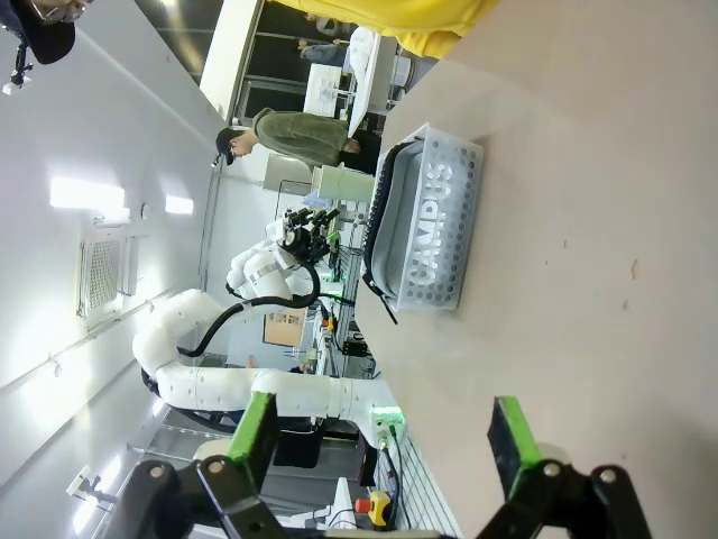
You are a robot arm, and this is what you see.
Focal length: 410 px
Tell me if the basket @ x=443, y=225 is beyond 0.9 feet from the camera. Yes
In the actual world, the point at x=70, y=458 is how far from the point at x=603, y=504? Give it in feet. 13.3 feet
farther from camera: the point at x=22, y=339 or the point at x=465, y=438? The point at x=22, y=339
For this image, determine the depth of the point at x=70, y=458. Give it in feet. 9.2 feet
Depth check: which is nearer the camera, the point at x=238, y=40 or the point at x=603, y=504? The point at x=603, y=504
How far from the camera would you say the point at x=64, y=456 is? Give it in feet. 9.0 feet
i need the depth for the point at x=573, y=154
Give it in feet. 0.9 feet
